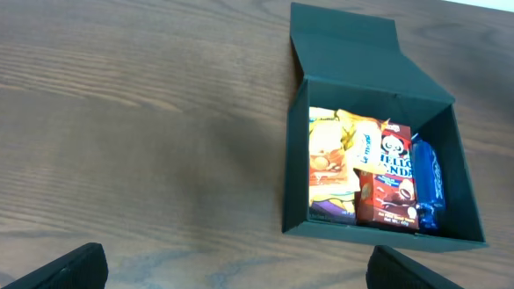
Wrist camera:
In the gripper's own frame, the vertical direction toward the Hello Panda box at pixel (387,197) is down.
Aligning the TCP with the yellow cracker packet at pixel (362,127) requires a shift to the right.
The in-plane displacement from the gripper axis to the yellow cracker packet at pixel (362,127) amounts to 153 millimeters right and 45 millimeters down.
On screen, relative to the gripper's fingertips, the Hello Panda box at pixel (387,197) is higher.
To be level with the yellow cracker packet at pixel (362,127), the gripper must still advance 253 millimeters.
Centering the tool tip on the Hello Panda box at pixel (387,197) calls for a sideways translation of 180 millimeters right.
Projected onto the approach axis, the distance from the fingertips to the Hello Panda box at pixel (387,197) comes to 210 millimeters.
